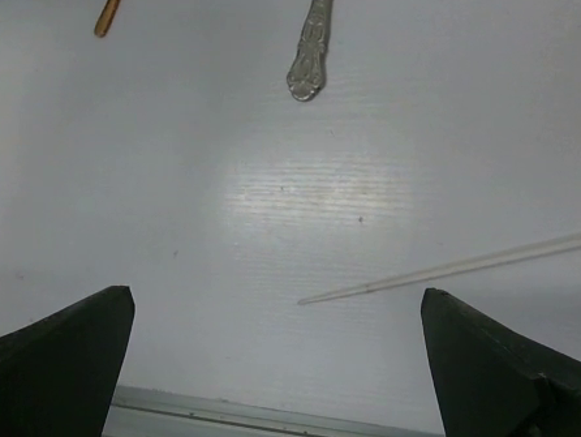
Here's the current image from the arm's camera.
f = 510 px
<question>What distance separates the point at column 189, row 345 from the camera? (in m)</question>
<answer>Around 0.385 metres</answer>
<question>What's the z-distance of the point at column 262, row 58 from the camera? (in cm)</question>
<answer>Around 36.5 centimetres</answer>
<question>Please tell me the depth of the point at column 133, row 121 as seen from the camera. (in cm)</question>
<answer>Around 40.6 centimetres</answer>
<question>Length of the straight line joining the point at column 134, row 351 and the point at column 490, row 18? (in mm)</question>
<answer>Around 347 millimetres</answer>
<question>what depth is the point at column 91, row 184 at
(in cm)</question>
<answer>Around 42.0 centimetres</answer>
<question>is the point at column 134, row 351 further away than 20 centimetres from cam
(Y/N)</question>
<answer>Y</answer>
